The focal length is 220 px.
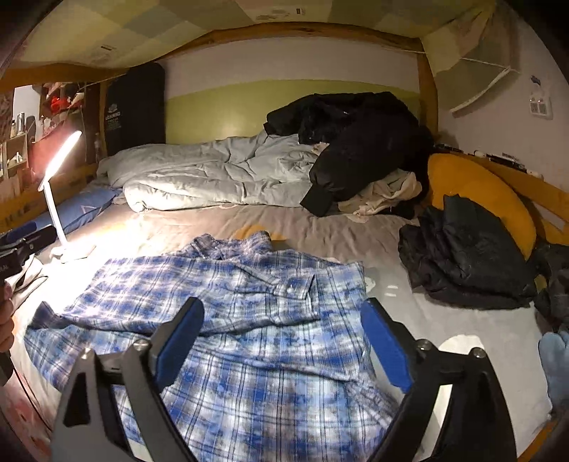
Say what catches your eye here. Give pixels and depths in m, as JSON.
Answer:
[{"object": "blue plaid shirt", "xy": [249, 320], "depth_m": 0.268}]

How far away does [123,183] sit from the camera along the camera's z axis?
0.865 m

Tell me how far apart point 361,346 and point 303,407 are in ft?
0.298

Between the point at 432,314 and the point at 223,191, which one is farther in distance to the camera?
the point at 223,191

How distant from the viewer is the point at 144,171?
0.843m

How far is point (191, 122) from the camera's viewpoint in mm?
1005

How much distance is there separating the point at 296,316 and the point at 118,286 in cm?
33.3

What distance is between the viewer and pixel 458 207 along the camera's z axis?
0.280 meters

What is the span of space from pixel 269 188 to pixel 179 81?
90.4 centimetres

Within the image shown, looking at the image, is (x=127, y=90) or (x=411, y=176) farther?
(x=127, y=90)

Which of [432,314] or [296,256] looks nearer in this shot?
[432,314]

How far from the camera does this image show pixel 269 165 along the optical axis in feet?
2.842

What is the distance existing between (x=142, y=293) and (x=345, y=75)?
1213 mm

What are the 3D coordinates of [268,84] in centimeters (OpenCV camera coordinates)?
(-7.9, -79.8, 89.9)

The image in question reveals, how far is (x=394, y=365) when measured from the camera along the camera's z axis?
6.5 centimetres

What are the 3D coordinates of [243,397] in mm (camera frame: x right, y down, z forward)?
(-42, 163, 184)

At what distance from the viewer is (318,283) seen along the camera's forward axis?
0.359 meters

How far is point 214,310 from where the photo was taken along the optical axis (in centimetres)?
29.2
